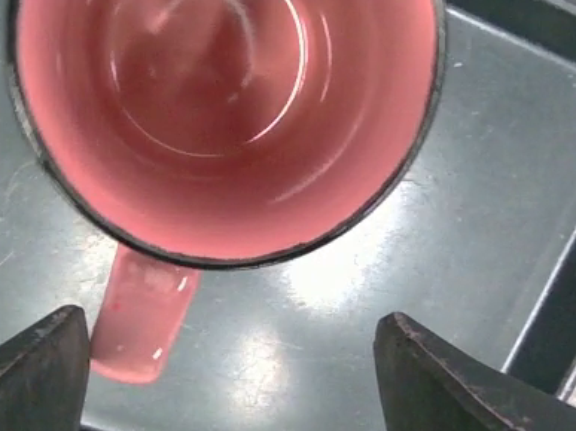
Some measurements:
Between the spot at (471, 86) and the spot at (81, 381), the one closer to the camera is the spot at (81, 381).
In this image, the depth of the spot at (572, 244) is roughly 28.0 centimeters.
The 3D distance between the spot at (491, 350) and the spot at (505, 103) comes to 10.6 centimeters.
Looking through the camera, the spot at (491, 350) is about 28.6 centimeters away.
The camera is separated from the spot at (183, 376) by 26.6 centimeters.
